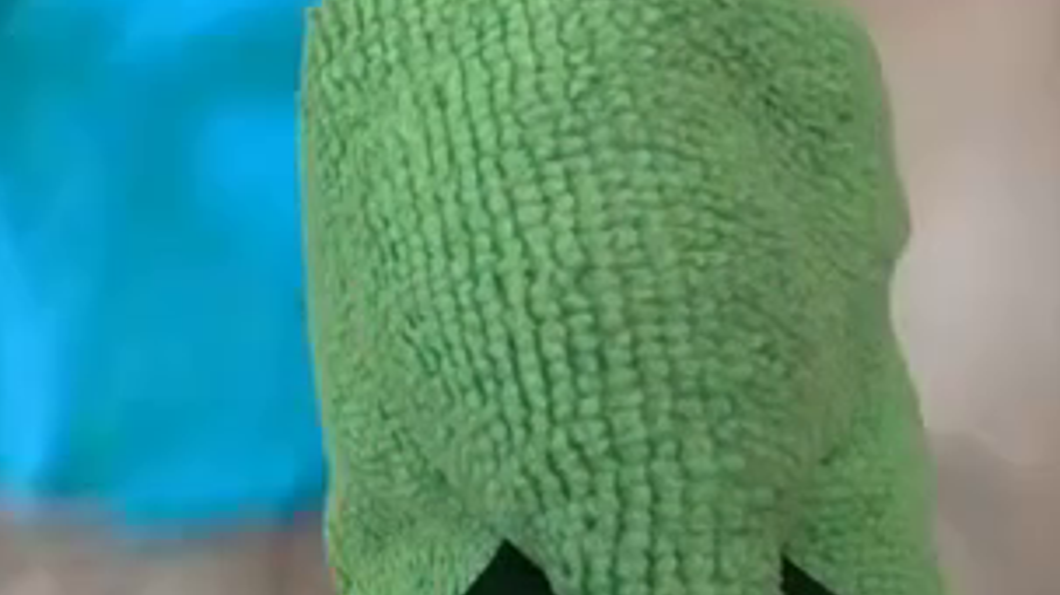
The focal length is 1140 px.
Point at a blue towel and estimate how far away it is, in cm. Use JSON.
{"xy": [47, 355], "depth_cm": 30.9}
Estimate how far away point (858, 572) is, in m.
0.100
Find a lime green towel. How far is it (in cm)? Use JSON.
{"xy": [606, 204], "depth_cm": 8.6}
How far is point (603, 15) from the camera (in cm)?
9.3
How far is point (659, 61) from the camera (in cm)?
9.2
